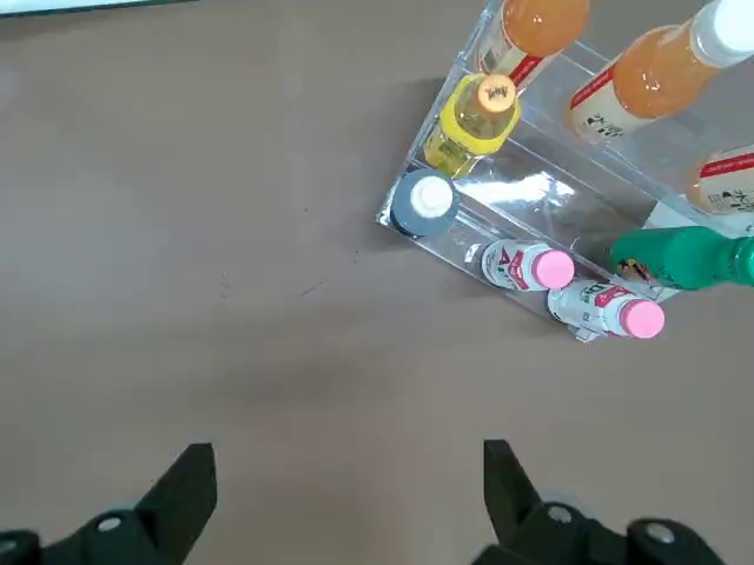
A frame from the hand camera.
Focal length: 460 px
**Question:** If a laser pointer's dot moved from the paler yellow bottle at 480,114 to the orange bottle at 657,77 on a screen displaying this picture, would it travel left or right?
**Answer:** right

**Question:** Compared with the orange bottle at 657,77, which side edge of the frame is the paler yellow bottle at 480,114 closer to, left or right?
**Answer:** left

